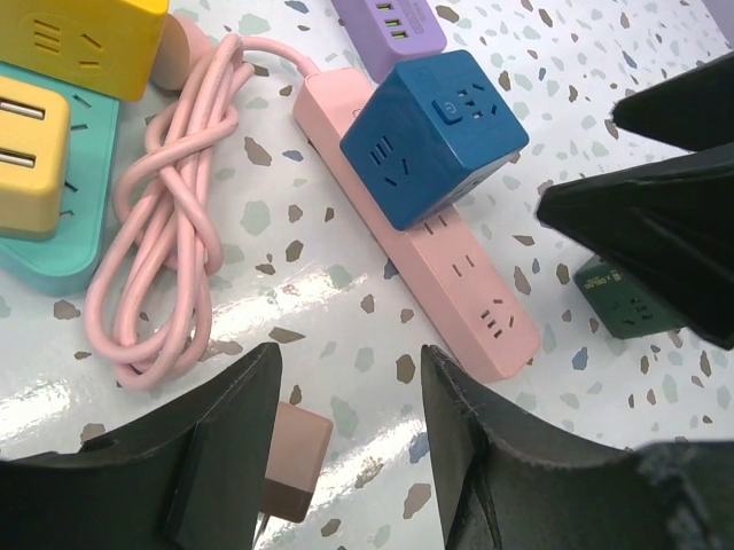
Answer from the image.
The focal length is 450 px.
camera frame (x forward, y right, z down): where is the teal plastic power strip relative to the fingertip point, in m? (0.027, -0.118, -0.029)
